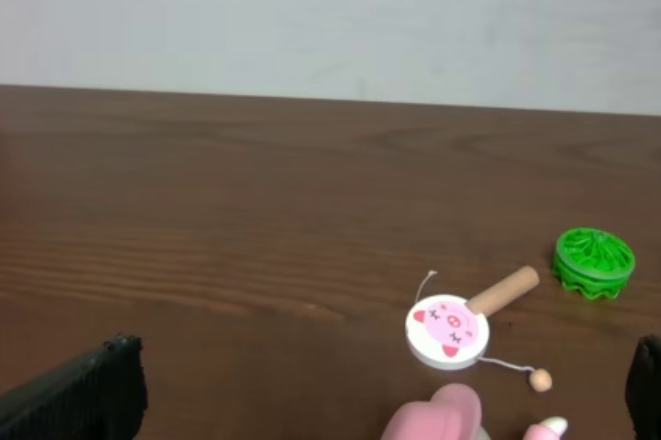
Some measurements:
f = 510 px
(1) Suppose someone nudged the wooden handle farther from the gripper. In the camera's view, would it shift left or right?
Solution: right
(2) In a depth visualization where nearer surfaces are drawn brighter, which would appear brighter, the pink toy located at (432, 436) or the wooden handle?
Solution: the pink toy
(3) If this photo were rotated 90 degrees clockwise, would the wooden handle end up nearer the bottom or top?
Solution: bottom
(4) With the camera held level facing south, which way from centre lies the pink toy, west or east?
Solution: west
